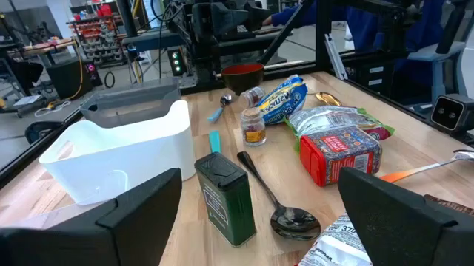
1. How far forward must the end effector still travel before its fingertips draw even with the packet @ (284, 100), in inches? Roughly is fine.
That'd be 13in.
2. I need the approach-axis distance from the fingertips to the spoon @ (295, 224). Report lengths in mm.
102mm along the approach axis.
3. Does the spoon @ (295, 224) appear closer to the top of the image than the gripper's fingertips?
No.
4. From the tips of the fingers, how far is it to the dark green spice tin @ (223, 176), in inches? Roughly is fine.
About 5in from the dark green spice tin @ (223, 176).
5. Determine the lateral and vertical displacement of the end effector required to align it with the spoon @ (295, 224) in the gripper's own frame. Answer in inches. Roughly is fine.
To line the gripper up with the spoon @ (295, 224) in its own frame, it should move 2in right and 4in down.
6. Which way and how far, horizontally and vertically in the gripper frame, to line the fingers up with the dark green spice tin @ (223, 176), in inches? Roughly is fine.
Aligning the claw with the dark green spice tin @ (223, 176) in the gripper frame takes 1in left and 2in down.
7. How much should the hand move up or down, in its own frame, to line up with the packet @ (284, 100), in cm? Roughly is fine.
The TCP, moving up or down in the gripper frame to center on the packet @ (284, 100), needs to go 4cm down.
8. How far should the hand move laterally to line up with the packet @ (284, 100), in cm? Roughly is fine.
It comes to 7cm right.
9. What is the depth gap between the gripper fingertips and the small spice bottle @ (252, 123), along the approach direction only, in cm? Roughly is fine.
The small spice bottle @ (252, 123): 28cm.
